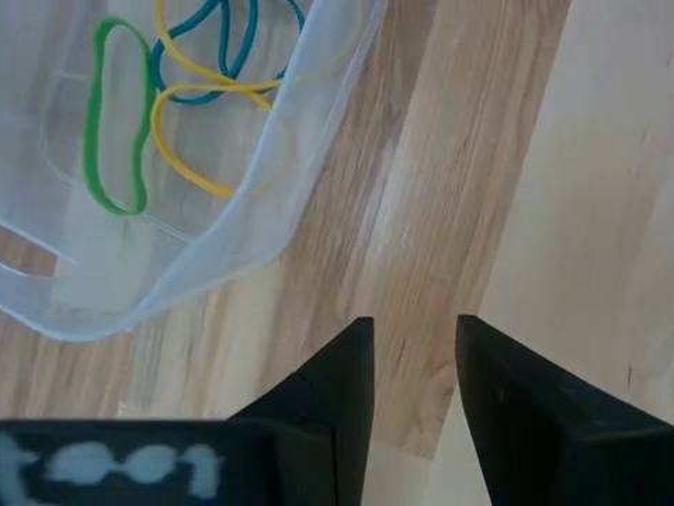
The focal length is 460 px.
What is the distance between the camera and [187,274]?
18.5cm

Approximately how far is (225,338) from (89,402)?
0.072 meters

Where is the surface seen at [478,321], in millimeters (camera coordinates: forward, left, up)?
(100, -32, -15)

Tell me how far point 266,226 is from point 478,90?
0.302ft

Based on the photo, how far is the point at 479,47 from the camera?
15.3 cm

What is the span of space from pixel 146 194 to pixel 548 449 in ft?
0.577

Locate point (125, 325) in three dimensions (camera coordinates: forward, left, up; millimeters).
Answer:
(195, 87, -30)

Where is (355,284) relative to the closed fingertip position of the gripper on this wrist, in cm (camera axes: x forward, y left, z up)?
(6.1, 1.3, 0.9)

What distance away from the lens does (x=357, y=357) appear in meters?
0.081

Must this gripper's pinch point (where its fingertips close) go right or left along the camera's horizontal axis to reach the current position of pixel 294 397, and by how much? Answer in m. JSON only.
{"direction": "left", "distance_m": 0.026}

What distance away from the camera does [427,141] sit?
0.524ft

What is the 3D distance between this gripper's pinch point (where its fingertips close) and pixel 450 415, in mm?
69

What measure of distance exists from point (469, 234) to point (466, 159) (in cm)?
2.6

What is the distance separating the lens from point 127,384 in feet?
0.651

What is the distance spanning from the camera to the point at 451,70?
156 mm

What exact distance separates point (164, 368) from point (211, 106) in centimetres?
10.8

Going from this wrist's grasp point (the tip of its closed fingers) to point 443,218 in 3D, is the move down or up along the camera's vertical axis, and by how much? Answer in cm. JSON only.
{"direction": "up", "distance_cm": 3.3}

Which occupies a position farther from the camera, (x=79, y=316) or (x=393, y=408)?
(x=79, y=316)

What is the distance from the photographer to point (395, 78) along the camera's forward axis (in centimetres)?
16.2

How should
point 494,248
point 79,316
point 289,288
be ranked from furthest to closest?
point 79,316
point 289,288
point 494,248

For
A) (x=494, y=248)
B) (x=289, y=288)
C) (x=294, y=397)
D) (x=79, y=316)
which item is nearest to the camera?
(x=294, y=397)

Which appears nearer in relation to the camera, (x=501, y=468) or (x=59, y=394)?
(x=501, y=468)

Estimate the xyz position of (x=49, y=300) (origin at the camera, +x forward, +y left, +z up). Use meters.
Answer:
(0.207, 0.124, -0.020)

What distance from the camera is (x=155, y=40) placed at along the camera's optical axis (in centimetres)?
18.6

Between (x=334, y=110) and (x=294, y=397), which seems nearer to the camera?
(x=294, y=397)

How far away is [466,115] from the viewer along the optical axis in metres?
0.156

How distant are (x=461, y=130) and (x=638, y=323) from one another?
89 mm
